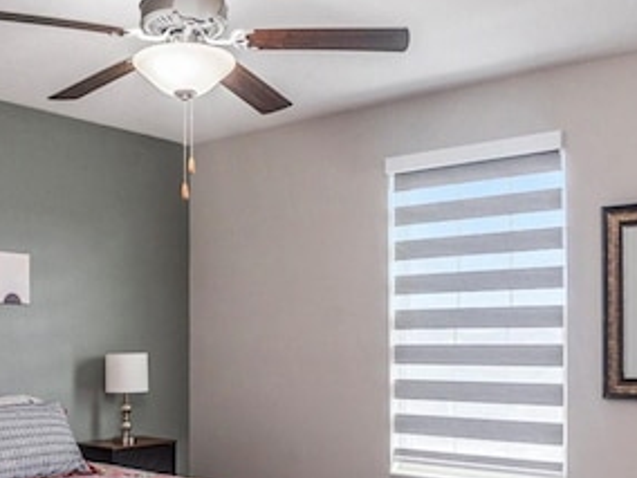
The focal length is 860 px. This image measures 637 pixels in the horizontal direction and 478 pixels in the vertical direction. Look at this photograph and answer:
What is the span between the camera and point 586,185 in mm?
3723

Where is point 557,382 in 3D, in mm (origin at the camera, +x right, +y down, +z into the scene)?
(1053, 637, 3748)

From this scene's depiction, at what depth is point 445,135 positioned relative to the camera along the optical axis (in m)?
4.17

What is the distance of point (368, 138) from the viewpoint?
4.44 metres

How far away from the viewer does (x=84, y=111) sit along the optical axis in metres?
4.55

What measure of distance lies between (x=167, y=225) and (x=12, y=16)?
266cm

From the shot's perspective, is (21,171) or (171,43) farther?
(21,171)

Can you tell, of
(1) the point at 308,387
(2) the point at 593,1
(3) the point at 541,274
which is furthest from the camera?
(1) the point at 308,387

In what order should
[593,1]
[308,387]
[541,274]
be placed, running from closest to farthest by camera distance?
[593,1] → [541,274] → [308,387]

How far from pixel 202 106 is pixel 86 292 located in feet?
3.87

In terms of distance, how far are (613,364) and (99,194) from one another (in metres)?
2.83

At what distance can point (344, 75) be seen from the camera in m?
3.96

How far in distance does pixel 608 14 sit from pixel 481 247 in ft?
3.87

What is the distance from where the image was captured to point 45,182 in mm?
4517

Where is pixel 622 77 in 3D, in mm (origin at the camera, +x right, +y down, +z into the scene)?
(1252, -652, 3679)

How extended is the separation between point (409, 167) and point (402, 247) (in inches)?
15.4

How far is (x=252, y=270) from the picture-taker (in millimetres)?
4868

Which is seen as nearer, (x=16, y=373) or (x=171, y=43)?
(x=171, y=43)

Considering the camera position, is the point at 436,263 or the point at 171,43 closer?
the point at 171,43

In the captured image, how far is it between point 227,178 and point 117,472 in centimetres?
190

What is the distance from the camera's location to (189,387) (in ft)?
16.8

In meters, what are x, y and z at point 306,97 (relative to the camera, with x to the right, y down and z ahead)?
(-0.06, -0.68, 4.31)

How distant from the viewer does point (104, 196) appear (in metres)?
4.79
